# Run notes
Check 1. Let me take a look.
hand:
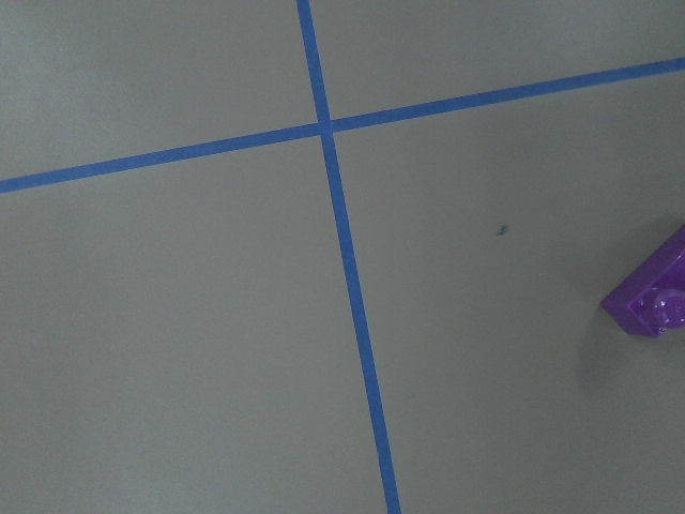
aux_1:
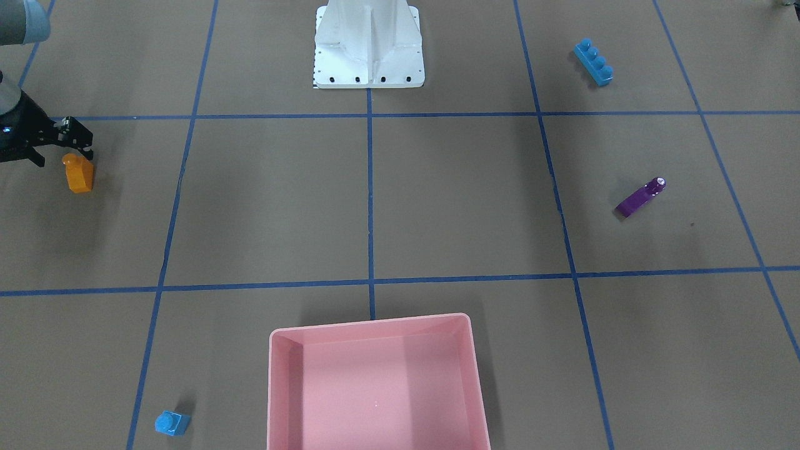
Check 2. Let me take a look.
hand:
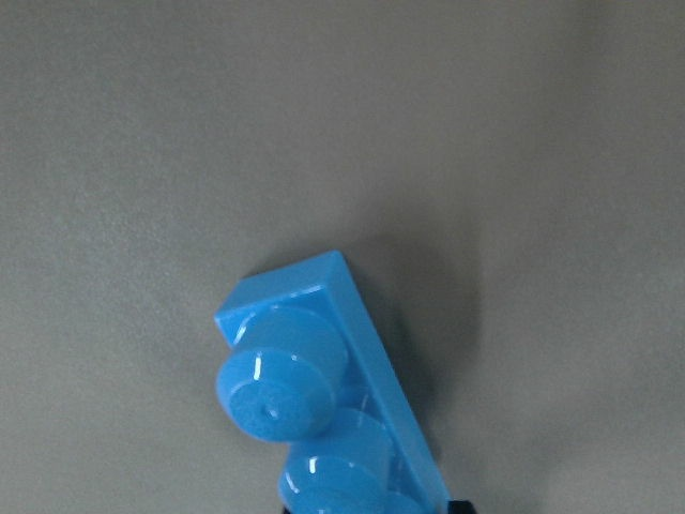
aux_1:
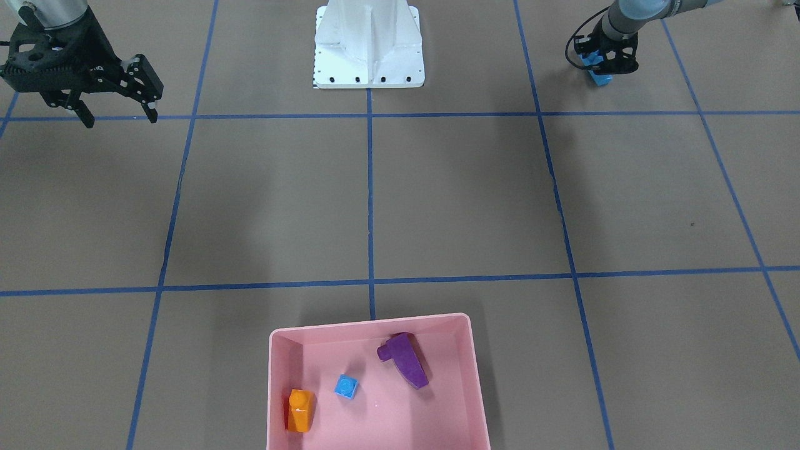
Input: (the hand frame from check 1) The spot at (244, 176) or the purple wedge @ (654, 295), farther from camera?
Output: spot at (244, 176)
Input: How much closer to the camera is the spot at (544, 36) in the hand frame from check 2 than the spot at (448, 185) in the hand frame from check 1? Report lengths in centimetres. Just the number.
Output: 27.5
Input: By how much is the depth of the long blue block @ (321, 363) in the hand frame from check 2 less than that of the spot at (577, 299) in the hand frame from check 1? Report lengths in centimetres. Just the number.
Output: 26.5
